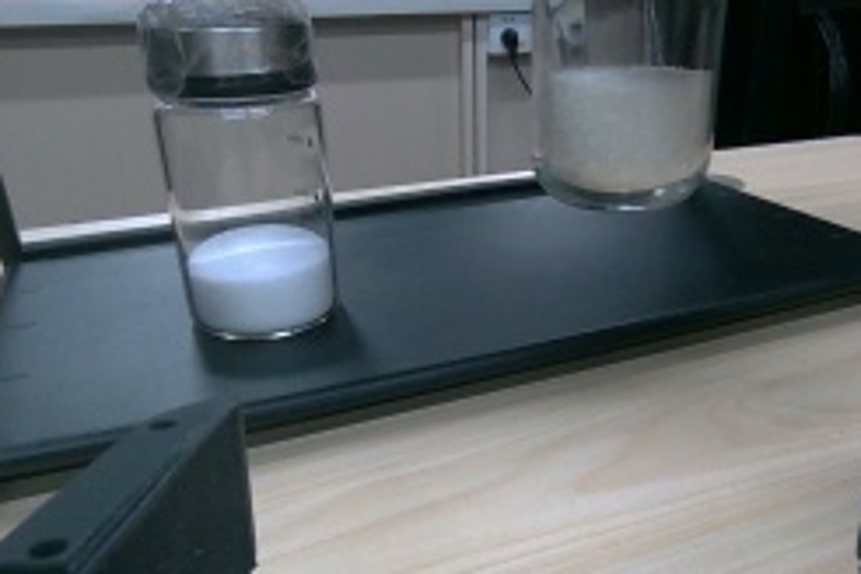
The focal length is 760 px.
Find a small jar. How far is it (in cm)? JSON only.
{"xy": [239, 120], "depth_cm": 24.4}
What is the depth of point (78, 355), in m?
0.269
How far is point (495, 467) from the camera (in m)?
0.228
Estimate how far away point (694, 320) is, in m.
0.293
